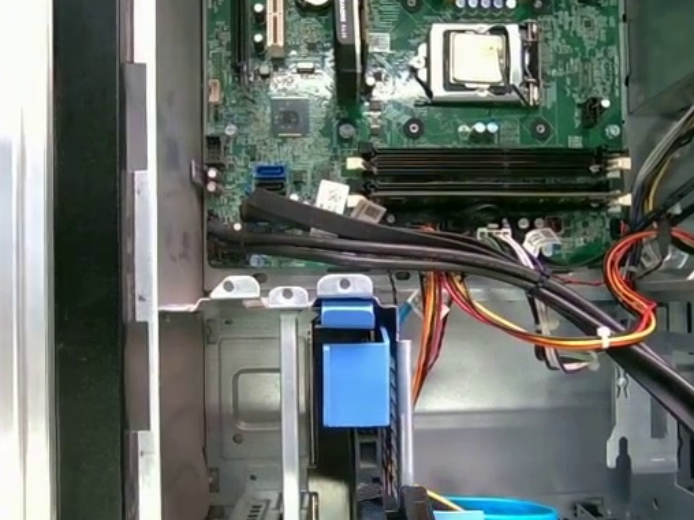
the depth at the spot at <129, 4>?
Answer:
~6 inches.
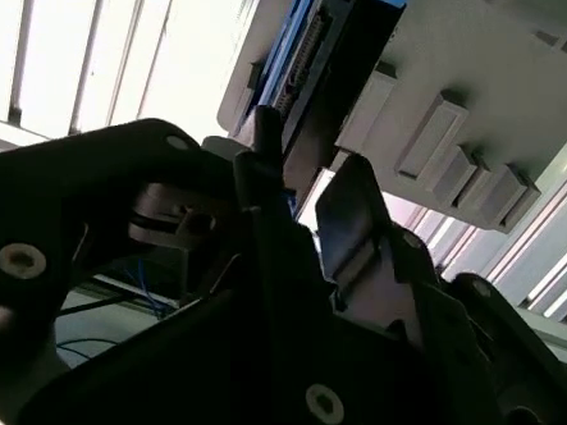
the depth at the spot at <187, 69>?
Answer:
~12 inches.
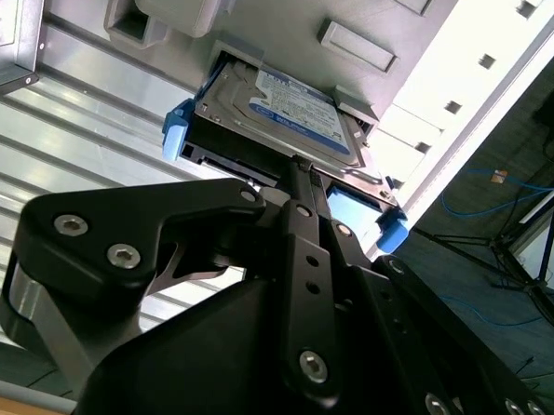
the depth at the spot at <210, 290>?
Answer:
~16 inches.
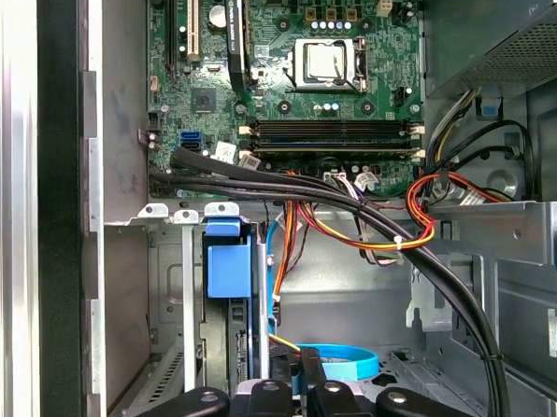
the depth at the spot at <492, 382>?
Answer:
~8 inches.
